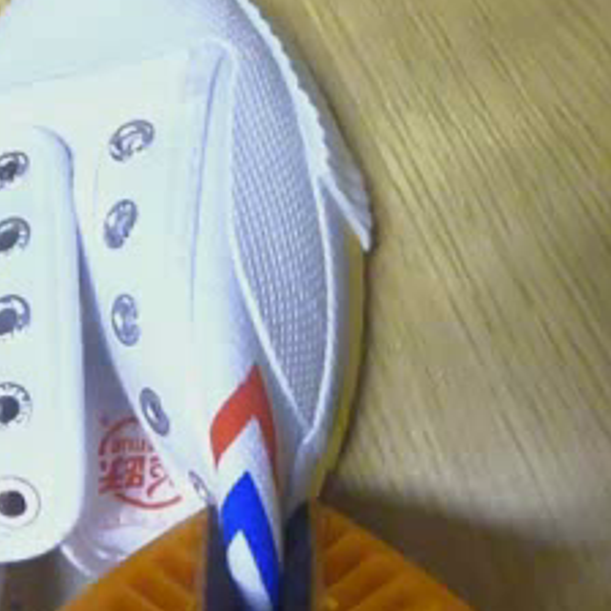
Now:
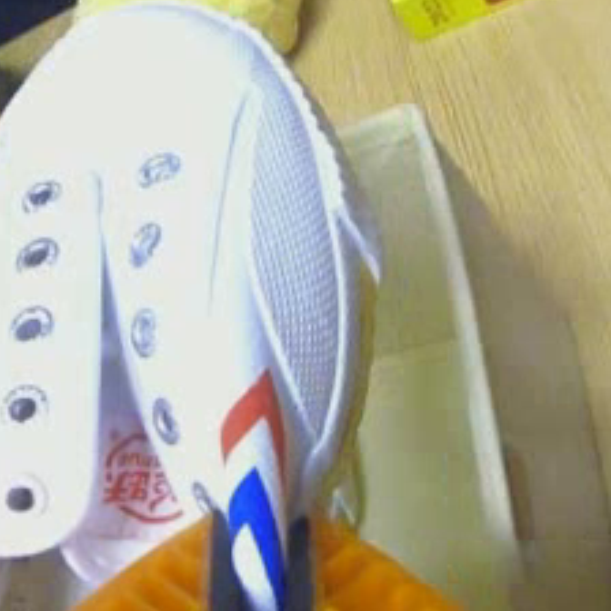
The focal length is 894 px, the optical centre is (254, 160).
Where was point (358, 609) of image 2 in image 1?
on the gripper
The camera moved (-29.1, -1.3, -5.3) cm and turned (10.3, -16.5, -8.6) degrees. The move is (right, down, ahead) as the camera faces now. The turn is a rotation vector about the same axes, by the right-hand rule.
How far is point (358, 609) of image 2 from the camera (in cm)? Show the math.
In image 1: it moves with the camera, so can't triangulate
Depth by eye ≈ 10.8 cm
